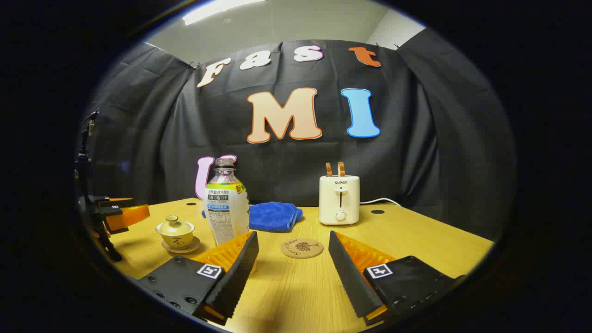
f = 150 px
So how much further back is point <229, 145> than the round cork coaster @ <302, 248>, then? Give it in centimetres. 47.0
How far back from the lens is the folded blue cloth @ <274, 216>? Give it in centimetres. 46.4
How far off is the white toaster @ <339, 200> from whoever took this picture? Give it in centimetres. 41.1
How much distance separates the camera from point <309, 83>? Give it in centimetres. 68.6
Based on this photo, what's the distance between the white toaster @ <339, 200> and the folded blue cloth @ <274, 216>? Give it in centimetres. 22.0
